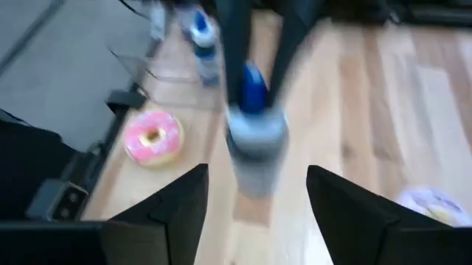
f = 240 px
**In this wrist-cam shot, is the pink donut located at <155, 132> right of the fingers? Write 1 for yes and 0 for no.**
0

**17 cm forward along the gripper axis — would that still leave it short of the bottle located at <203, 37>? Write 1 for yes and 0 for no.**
1

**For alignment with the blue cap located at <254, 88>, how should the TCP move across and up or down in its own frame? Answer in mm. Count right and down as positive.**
-3, -38

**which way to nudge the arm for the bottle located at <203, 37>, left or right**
left

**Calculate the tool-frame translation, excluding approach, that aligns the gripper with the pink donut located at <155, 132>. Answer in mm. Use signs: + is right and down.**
-123, 57

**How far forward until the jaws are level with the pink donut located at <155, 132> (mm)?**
214

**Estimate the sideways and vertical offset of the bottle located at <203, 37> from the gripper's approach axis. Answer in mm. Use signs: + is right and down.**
-53, -65

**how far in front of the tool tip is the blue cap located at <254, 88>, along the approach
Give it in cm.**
0.5

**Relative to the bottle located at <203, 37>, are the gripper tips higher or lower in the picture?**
lower

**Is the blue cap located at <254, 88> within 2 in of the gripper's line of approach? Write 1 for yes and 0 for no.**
1

